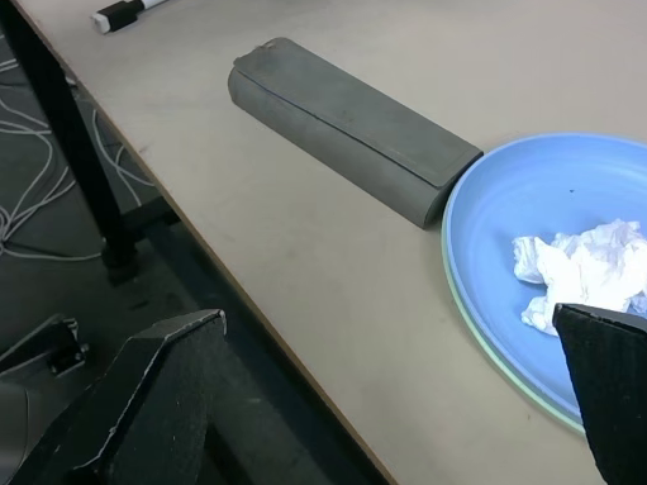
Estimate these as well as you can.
- point-to-point distance the light blue round plate at (591, 208)–the crumpled white tissue: 6.5 cm.
- distance camera to the light blue round plate at (591, 208): 27.4 cm.
- closer: the crumpled white tissue or the grey rectangular hard case: The crumpled white tissue.
- the grey rectangular hard case real width: 5.4 cm.
